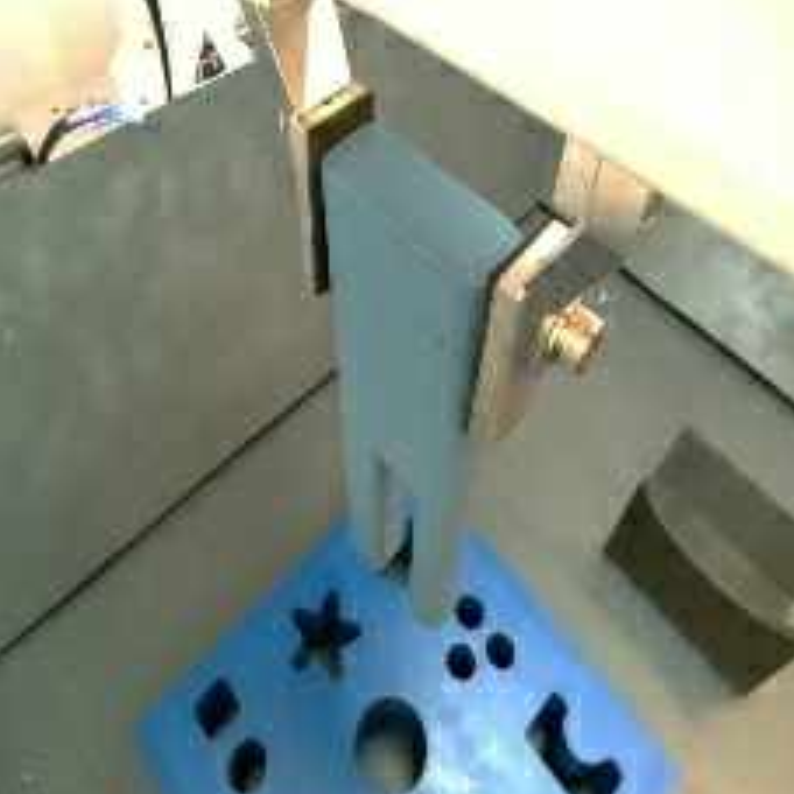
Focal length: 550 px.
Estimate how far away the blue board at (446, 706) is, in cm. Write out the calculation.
Real size ≈ 28.5 cm
Edge pixels: (159, 706), (624, 706)
Size in the image = 624 - 159 = 465 px
Depth = focal length × real size / size in the image = 550 × 28.5 / 465 = 33.7 cm
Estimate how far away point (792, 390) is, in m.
0.51
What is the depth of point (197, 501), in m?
0.45
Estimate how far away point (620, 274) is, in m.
0.60
